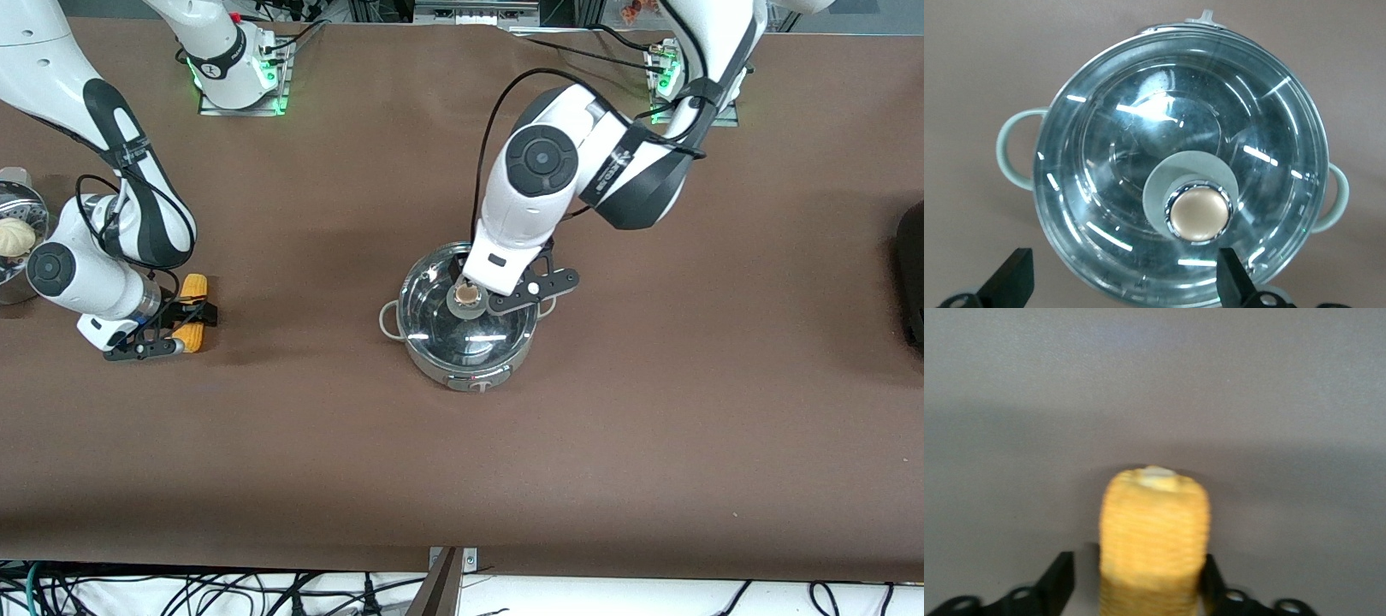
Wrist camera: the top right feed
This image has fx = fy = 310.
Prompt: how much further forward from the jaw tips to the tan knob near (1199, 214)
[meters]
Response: Looks like 0.030 m.

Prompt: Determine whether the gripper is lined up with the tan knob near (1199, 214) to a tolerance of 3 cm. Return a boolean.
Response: false

